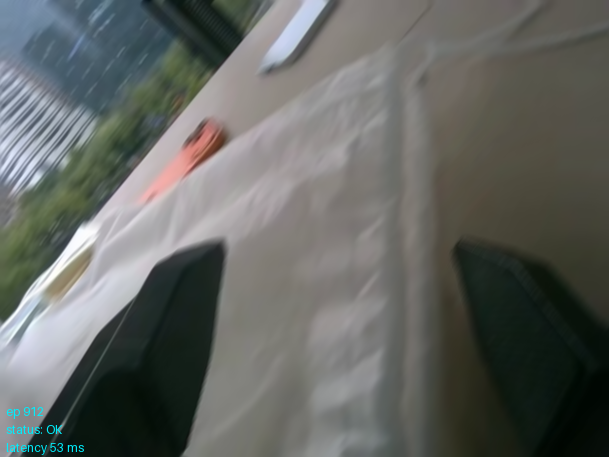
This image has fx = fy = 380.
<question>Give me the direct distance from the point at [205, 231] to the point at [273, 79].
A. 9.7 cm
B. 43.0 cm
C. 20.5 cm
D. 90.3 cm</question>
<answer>C</answer>
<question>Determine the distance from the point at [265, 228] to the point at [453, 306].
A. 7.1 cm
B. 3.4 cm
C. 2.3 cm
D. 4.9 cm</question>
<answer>A</answer>
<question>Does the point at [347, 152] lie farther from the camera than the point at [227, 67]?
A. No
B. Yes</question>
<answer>A</answer>
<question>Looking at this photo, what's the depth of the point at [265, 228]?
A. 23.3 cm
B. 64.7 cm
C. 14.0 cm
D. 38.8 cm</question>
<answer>C</answer>
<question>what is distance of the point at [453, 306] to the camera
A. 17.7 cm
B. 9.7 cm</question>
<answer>B</answer>
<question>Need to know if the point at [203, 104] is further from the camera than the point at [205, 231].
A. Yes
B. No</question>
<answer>A</answer>
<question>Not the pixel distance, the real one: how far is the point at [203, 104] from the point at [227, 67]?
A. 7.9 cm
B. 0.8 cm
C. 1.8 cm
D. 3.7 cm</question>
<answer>A</answer>
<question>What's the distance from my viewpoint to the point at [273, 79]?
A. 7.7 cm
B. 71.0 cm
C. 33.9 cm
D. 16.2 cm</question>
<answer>C</answer>
